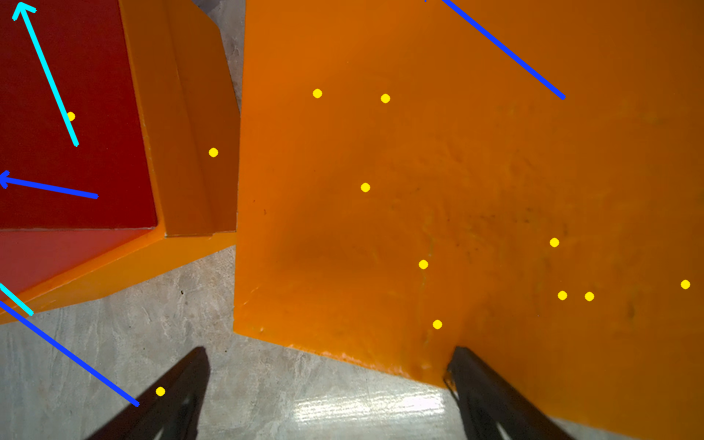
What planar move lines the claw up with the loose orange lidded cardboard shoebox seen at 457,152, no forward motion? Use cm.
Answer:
Right 5.0 cm, up 6.5 cm
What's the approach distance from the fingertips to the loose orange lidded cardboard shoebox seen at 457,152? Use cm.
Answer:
4.2 cm
